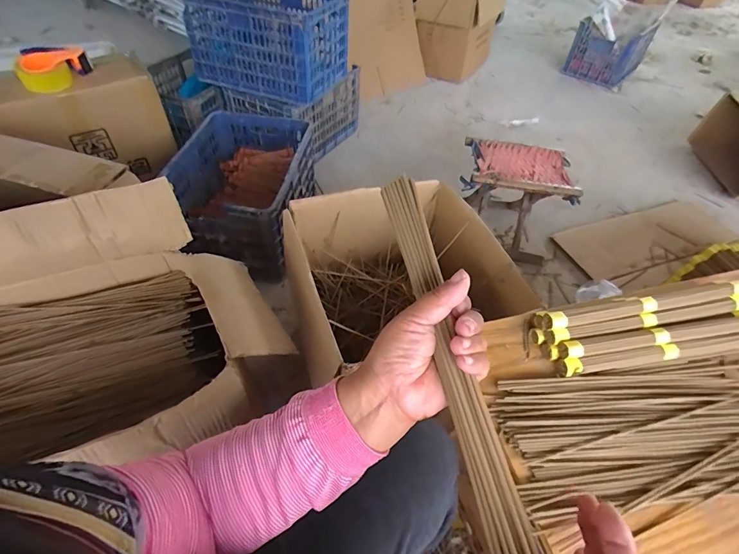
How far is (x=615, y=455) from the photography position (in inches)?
17.36

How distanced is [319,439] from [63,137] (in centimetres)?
133.9

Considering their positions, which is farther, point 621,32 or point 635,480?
point 621,32

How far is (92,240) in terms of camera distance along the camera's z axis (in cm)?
65.5

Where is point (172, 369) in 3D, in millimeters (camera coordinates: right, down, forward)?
(-321, 150, 636)

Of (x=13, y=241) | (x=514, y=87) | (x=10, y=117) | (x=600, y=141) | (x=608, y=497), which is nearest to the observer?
(x=608, y=497)

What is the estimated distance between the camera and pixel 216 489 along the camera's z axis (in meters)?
0.289

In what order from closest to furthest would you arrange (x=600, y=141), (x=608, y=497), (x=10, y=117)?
(x=608, y=497)
(x=10, y=117)
(x=600, y=141)

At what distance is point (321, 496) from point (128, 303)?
577mm

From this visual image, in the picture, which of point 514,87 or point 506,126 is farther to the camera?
point 514,87

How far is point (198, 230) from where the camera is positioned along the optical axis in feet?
3.322

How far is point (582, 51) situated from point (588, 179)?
42.11 inches

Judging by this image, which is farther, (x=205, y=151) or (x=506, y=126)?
(x=506, y=126)

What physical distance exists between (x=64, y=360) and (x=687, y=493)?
850 mm

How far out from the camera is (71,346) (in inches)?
24.82

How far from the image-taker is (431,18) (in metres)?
1.945

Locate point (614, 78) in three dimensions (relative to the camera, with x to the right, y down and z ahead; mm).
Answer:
(1339, -1083, 2131)

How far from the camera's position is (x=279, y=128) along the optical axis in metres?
1.346

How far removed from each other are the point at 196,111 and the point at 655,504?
1.542 metres

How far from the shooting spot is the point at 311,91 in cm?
129.0

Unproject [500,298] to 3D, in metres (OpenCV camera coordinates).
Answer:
(0.247, 0.041, 0.738)

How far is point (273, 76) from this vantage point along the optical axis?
4.181 ft

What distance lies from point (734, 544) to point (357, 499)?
0.388m
